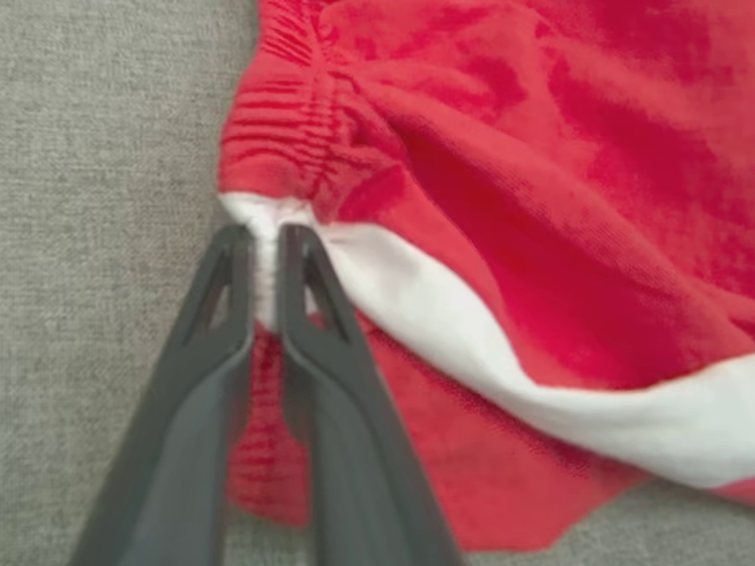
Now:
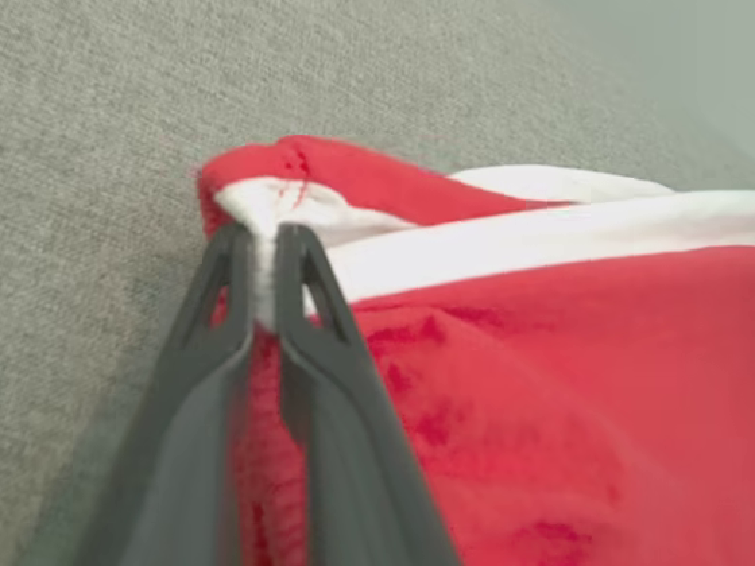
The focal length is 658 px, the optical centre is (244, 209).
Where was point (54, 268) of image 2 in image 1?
[77, 58]
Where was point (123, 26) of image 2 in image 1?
out of view
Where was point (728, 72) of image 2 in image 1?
out of view
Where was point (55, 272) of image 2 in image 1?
[79, 61]
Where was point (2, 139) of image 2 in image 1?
out of view
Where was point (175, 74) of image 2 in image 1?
out of view
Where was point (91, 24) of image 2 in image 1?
out of view
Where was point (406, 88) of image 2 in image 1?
out of view
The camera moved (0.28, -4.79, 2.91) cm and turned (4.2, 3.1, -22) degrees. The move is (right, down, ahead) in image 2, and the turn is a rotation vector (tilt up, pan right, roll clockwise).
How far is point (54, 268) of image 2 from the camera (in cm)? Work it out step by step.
Same point in image 1: (77, 58)
Lens distortion: small
Without the rotation = (77, 58) rotated by (-4.2, -3.1, 22) degrees = (102, 48)
Shift in y = 48 − 268 = -220 px
Pixels from centre = 48 − 209 = -161 px
Depth = (focal length × move down − pixels from centre × move ahead) ÷ shift = (658 × (-4.79) − (-161) × 2.91) ÷ (-220) = (-3151.82 − (-468.51)) ÷ (-220) = -2683.31 ÷ (-220) = 12.2 cm
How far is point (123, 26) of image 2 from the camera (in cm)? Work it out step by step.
Same point in image 1: out of view, so can't triangulate
Estimated depth ≈ 15.5 cm
